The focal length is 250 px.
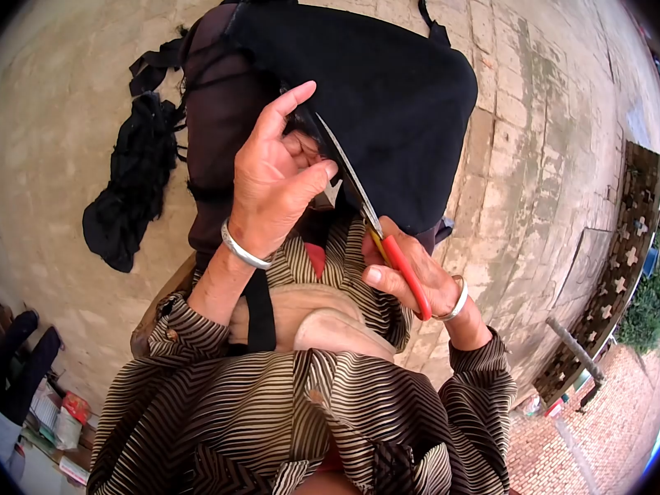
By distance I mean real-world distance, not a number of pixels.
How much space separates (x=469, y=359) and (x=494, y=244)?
2.808ft

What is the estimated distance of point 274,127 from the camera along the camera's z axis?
17.4cm

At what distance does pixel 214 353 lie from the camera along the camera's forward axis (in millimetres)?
242

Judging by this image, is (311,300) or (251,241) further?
(311,300)

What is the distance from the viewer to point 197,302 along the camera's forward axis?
0.731ft

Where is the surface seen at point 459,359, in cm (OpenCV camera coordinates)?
(17.4, 15.0, 28.4)

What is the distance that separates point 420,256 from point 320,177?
123 mm

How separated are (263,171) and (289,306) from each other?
0.513ft

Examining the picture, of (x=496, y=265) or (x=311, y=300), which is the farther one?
(x=496, y=265)

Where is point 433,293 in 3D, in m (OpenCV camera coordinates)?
(0.099, 0.044, 0.226)

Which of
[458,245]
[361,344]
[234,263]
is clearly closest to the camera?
[234,263]

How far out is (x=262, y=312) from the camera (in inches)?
10.86

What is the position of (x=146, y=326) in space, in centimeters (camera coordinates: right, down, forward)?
(-21.7, 9.4, 23.2)

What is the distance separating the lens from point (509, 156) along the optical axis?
75.3 centimetres

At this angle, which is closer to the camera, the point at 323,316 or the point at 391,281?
the point at 391,281

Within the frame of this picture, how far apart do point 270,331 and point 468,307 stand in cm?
21.6

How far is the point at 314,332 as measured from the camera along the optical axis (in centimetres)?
25.7

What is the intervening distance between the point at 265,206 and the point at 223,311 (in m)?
0.13

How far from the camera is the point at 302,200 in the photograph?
0.621 feet

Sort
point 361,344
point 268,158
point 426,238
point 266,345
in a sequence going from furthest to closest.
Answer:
point 426,238, point 361,344, point 266,345, point 268,158

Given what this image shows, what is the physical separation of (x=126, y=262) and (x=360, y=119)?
87.2 centimetres

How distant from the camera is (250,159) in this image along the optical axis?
0.17m

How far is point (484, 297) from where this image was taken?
1.07 meters
